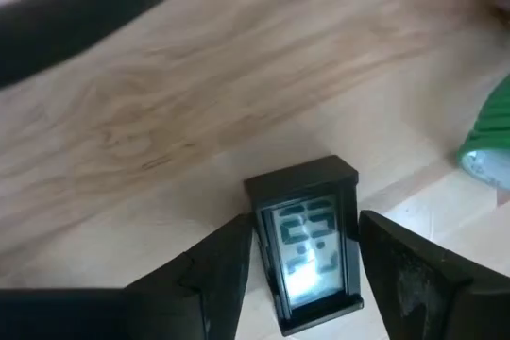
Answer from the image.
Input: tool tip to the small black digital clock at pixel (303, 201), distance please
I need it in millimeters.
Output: 18mm
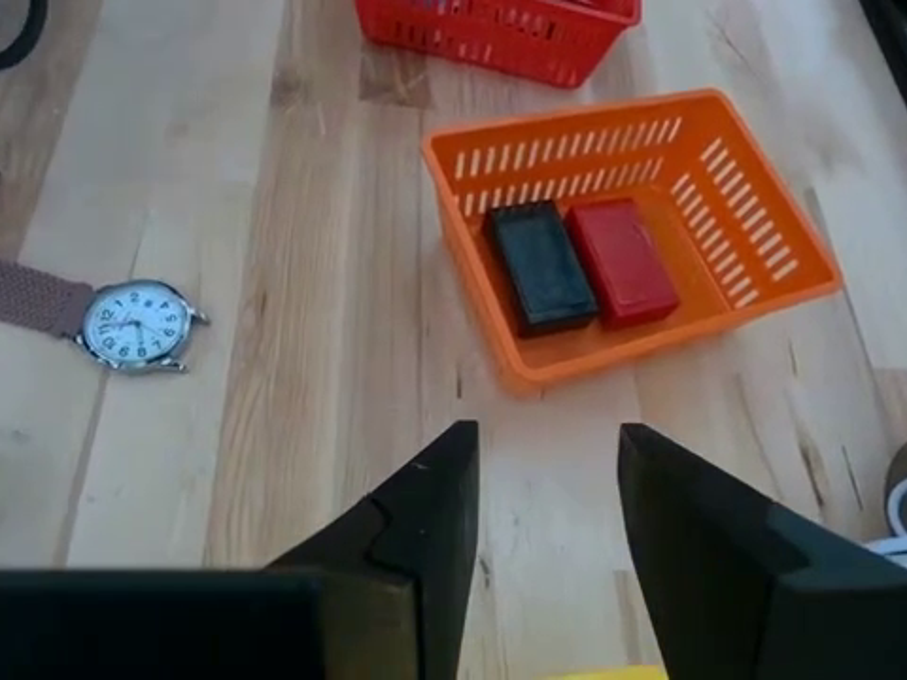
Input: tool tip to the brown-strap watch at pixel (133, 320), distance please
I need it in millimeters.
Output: 204mm
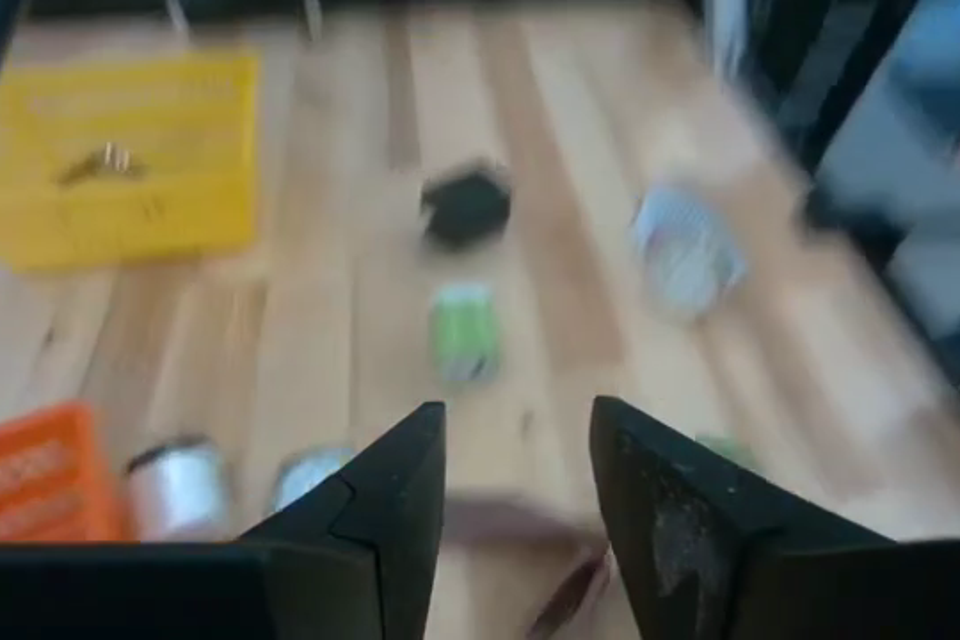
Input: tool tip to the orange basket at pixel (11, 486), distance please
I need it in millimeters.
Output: 200mm
